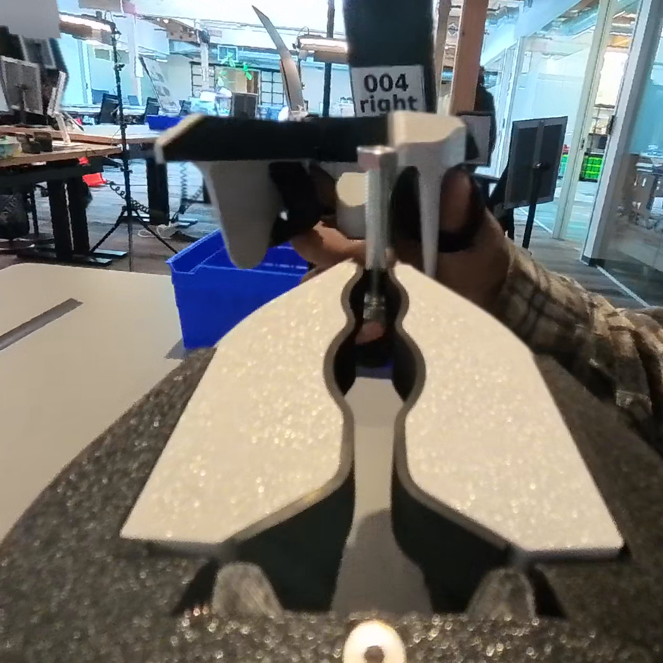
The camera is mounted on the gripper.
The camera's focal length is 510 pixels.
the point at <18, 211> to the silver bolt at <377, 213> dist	3720 millimetres.
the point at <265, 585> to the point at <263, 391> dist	33 millimetres.
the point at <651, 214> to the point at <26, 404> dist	4271 millimetres.
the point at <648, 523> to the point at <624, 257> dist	4554 millimetres.
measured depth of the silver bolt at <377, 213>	125 millimetres.
